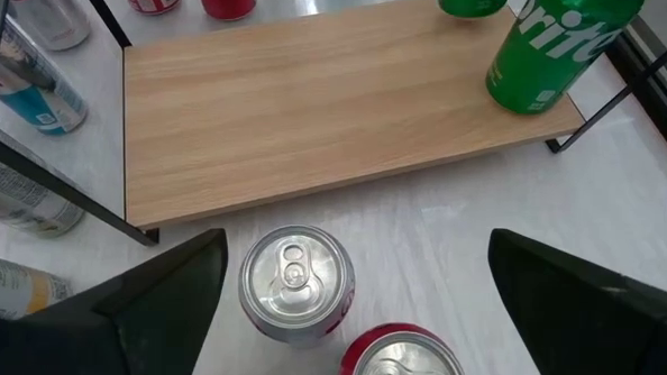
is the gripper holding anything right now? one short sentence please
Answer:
no, the gripper is open and isn't holding anything.
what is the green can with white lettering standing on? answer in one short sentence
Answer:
it's standing on the light wooden board.
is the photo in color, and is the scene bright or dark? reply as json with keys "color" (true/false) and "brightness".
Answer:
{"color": true, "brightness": "bright"}
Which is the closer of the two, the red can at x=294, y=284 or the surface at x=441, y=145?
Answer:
the red can at x=294, y=284
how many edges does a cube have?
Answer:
12 edges
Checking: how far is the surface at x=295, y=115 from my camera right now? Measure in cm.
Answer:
31.8 centimetres
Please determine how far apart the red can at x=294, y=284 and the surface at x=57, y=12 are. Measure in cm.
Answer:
40.3 centimetres
